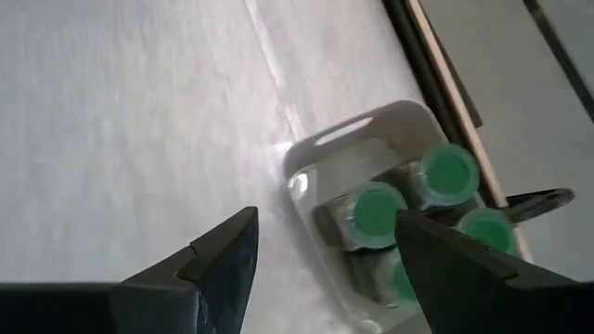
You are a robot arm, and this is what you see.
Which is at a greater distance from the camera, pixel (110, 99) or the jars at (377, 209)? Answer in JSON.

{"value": "pixel (110, 99)"}

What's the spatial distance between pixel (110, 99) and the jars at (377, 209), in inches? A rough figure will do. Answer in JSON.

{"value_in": 12}

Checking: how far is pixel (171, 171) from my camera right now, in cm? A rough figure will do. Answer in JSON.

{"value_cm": 31}

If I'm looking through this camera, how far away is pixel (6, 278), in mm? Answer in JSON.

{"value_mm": 270}

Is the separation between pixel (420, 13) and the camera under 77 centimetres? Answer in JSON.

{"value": true}

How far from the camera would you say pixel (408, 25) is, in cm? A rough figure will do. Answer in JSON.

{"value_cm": 37}

